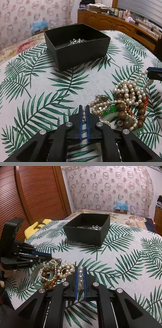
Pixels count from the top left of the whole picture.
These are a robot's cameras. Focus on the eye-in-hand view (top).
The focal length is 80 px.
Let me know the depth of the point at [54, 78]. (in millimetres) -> 164 mm.
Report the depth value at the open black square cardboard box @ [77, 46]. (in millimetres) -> 145 mm.
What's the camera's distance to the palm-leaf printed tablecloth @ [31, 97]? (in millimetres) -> 138 mm.
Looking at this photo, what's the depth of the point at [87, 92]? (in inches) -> 6 in.
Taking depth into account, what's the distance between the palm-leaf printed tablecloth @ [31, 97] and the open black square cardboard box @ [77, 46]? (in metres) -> 0.13 m.
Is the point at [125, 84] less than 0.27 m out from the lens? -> Yes.
